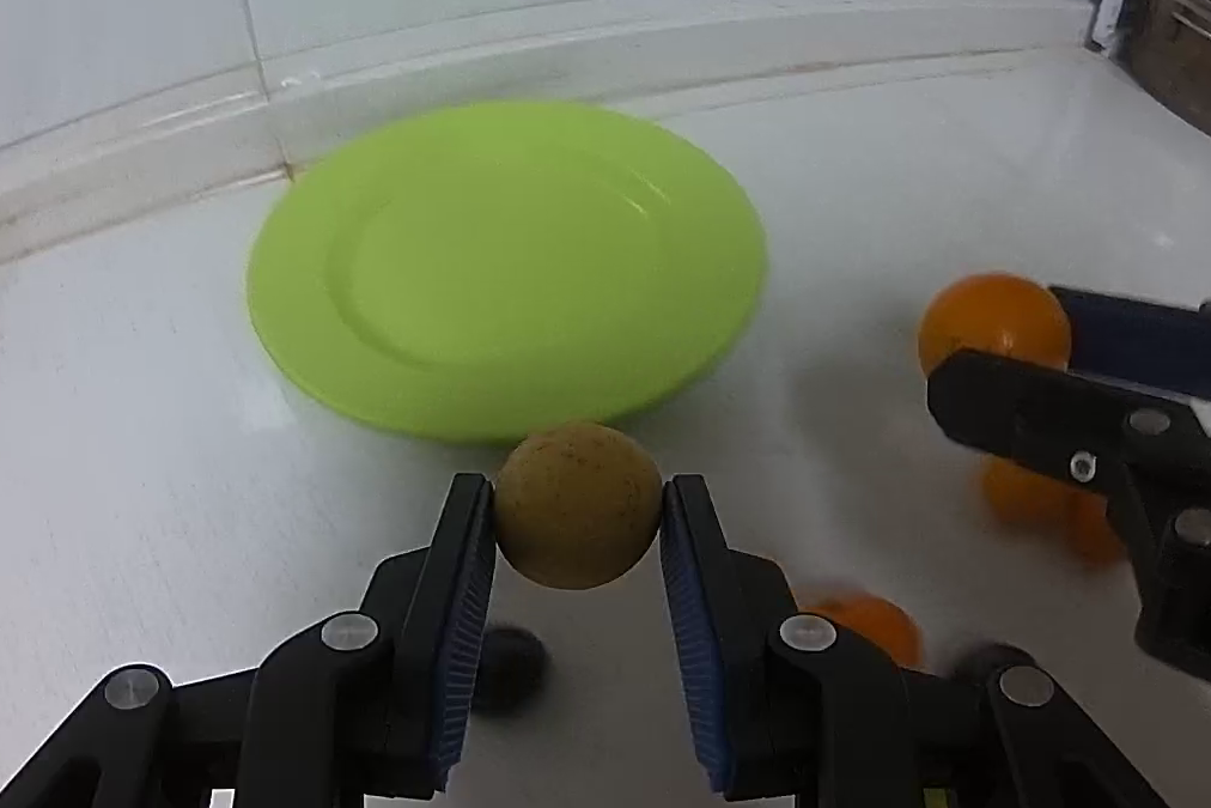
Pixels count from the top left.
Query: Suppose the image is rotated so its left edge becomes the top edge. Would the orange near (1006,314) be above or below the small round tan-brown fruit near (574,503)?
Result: Below
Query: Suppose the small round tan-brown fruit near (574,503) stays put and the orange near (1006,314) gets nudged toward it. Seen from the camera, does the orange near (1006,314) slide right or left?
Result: Left
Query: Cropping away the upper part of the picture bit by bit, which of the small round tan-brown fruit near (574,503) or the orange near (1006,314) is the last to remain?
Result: The small round tan-brown fruit
